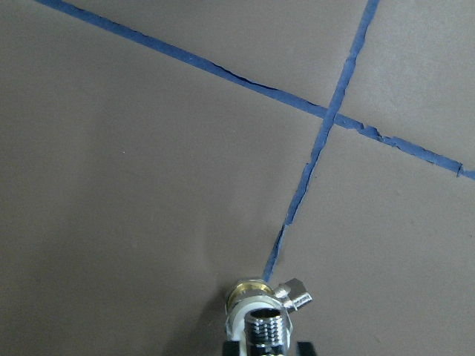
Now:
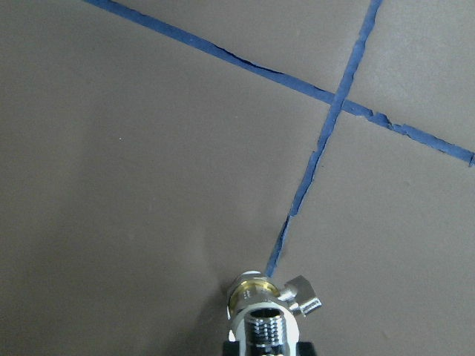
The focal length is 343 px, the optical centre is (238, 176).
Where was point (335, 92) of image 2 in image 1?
[328, 106]
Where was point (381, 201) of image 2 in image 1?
[372, 210]
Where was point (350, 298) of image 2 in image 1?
[343, 303]
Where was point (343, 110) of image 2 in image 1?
[335, 124]
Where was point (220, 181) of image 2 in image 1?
[218, 192]
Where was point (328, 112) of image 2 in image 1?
[321, 125]
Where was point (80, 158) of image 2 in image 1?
[86, 171]
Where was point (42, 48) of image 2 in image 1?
[51, 68]
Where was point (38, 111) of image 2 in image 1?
[47, 127]
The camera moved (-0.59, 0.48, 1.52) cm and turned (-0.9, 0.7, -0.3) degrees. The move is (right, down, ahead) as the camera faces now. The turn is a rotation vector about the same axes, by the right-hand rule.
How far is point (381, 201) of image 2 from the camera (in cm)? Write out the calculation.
In image 1: (372, 210)
Lens distortion: small
With the camera's turn undone = (372, 210) rotated by (0.9, -0.7, 0.3) degrees = (367, 205)
Shift in x = 367 - 381 = -14 px
Pixels from centre = 367 - 238 = 129 px
Depth = (focal length * move right - pixels from centre * move ahead) / shift = (343 * (-0.59) - 129 * 1.52) / (-14) = (-202.37 - 196.08) / (-14) = -398.45 / (-14) = 28.5 cm
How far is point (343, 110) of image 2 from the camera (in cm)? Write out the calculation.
In image 1: (335, 124)
Lens distortion: small
With the camera's turn undone = (335, 124) rotated by (0.9, -0.7, 0.3) degrees = (331, 119)
Shift in x = 331 - 343 = -12 px
Pixels from centre = 331 - 238 = 93 px
Depth = (focal length * move right - pixels from centre * move ahead) / shift = (343 * (-0.59) - 93 * 1.52) / (-12) = (-202.37 - 141.36) / (-12) = -343.73 / (-12) = 28.6 cm
